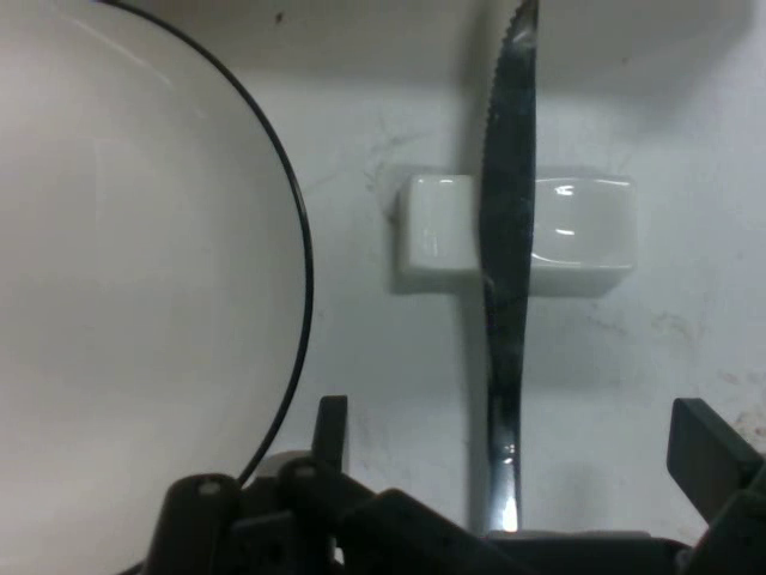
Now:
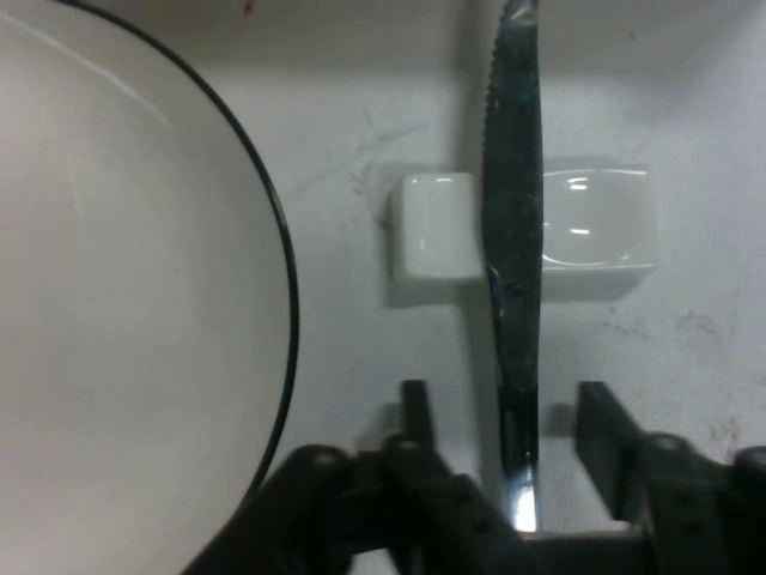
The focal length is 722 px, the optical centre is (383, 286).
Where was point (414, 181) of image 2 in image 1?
[421, 181]
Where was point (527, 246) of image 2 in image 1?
[518, 244]
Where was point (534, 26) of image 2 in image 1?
[533, 49]
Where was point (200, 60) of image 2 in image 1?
[233, 64]
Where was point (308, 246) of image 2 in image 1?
[322, 235]
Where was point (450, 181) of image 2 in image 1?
[453, 182]
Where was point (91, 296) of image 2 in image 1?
[126, 270]
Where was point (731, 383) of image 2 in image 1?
[699, 378]
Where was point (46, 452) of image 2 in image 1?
[78, 407]
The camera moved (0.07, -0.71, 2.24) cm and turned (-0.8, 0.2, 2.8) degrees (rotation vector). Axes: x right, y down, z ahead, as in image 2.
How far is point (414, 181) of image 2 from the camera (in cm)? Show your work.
Match in image 1: (421, 181)
Lens distortion: small
With the camera's turn undone = (421, 181) rotated by (0.8, -0.2, -2.8) degrees = (413, 169)
Parallax in y = 169 - 181 = -12 px
Pixels from centre = 169 - 286 = -117 px
Depth = (focal length * move down - pixels from centre * move ahead) / parallax = (722 * (-0.71) - (-117) * 2.24) / (-12) = (-512.62 - (-262.08)) / (-12) = -250.54 / (-12) = 20.9 cm
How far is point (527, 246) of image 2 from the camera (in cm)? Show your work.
Match in image 1: (518, 244)
Lens distortion: small
With the camera's turn undone = (518, 244) rotated by (0.8, -0.2, -2.8) degrees = (513, 227)
Parallax in y = 227 - 246 = -19 px
Pixels from centre = 227 - 286 = -59 px
Depth = (focal length * move down - pixels from centre * move ahead) / parallax = (722 * (-0.71) - (-59) * 2.24) / (-19) = (-512.62 - (-132.16)) / (-19) = -380.46 / (-19) = 20.0 cm
